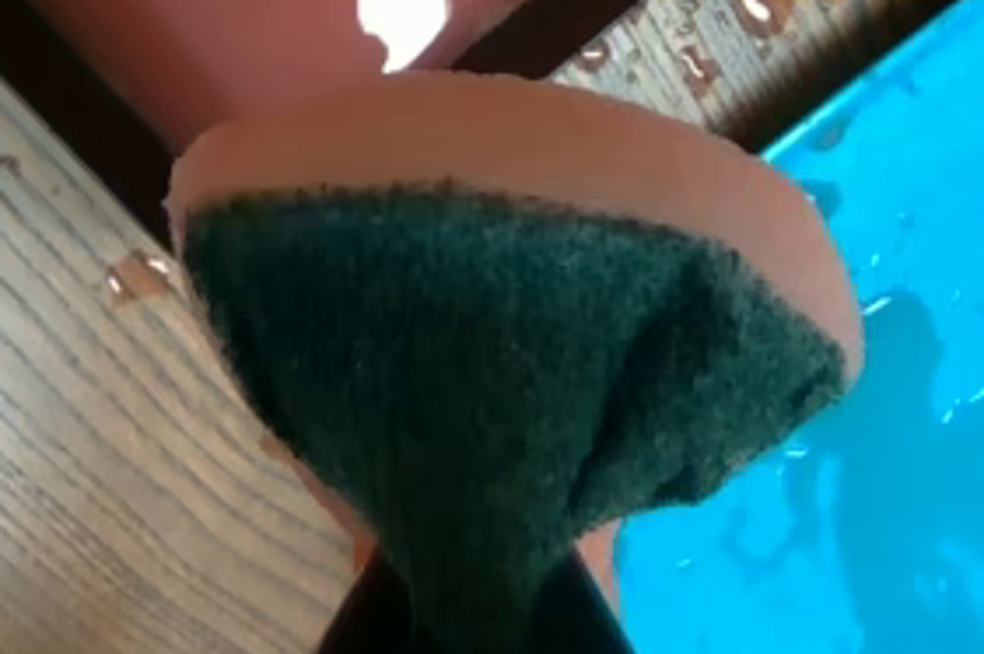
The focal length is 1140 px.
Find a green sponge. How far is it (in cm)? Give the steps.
Position in the image: (523, 361)
Opposite edges: (315, 471), (619, 219)
Size in pixels = √((619 - 315)² + (471 - 219)²) = 395 px
Physical size ≈ 2.7 cm
Distance = focal length × physical size / size in pixels = 1140 × 2.7 / 395 = 7.8 cm
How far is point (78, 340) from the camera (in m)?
0.263
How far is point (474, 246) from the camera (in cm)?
7.2
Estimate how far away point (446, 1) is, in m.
0.248
